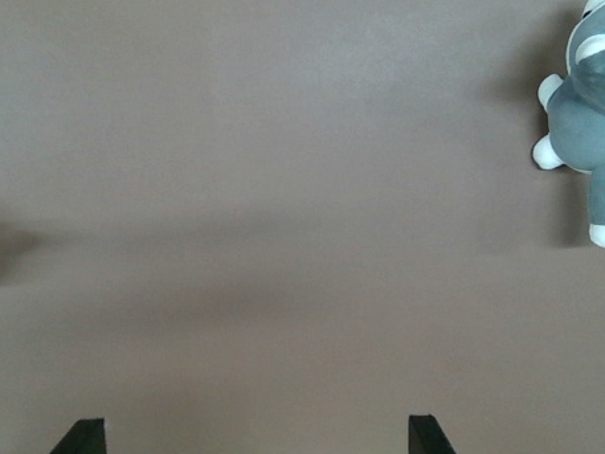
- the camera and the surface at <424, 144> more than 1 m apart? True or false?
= false
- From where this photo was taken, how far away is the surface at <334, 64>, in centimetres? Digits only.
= 62.6
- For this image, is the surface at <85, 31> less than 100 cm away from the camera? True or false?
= true
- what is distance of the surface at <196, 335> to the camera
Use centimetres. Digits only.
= 69.3
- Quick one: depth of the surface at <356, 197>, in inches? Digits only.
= 25.9
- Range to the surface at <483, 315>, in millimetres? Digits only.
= 684
